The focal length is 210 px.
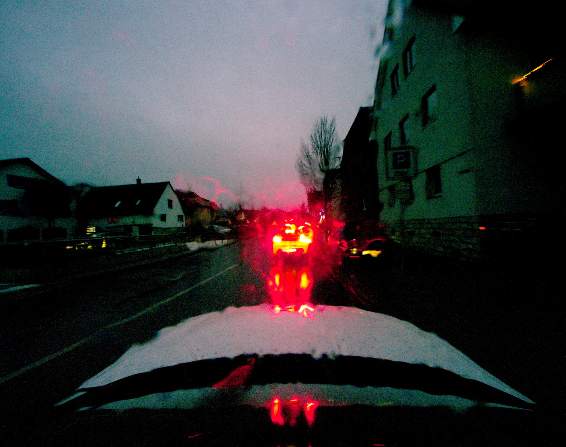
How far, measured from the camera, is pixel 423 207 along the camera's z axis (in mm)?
8878

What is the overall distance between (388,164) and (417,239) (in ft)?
16.8

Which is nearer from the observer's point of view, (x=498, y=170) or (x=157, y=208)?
(x=498, y=170)

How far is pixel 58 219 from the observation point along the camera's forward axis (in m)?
21.0

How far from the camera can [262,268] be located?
7902 millimetres

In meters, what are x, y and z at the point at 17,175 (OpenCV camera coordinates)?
(-22.43, -3.94, 18.38)

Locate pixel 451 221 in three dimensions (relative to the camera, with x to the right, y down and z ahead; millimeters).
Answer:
(5695, -61, 7226)

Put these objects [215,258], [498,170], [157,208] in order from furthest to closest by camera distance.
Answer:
[157,208]
[215,258]
[498,170]

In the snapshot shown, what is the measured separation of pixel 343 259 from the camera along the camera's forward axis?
7.64 m

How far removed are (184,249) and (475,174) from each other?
13310mm

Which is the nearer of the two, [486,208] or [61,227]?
[486,208]

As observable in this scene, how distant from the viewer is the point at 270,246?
9539 millimetres

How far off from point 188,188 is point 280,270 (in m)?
18.8

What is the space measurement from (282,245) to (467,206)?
6.58 metres

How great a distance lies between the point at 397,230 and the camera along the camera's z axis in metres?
11.5

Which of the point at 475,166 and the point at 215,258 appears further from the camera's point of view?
the point at 215,258

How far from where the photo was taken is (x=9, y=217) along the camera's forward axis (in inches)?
698

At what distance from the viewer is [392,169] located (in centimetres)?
609

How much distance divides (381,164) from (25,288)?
9.43 meters

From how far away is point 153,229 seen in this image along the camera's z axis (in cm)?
3238

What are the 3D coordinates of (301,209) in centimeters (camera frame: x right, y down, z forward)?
(349, -259, 4192)

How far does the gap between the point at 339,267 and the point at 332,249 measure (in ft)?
7.44

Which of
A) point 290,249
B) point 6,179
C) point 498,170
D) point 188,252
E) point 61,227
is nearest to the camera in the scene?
point 498,170
